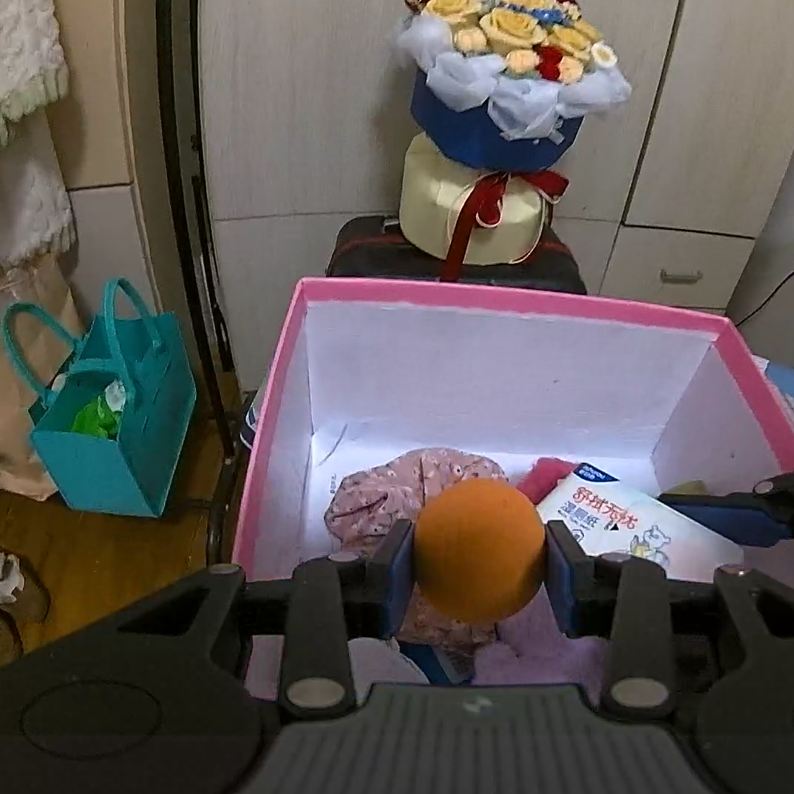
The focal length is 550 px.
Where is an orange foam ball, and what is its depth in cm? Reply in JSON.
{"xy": [477, 537], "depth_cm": 13.4}
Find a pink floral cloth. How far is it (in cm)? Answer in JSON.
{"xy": [371, 500], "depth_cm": 23.5}
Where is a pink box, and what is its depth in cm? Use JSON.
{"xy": [659, 397], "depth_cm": 28.2}
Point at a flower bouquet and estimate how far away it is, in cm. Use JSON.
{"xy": [511, 73], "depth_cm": 46.8}
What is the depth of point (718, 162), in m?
0.868
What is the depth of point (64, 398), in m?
0.673
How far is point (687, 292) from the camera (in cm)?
109.1
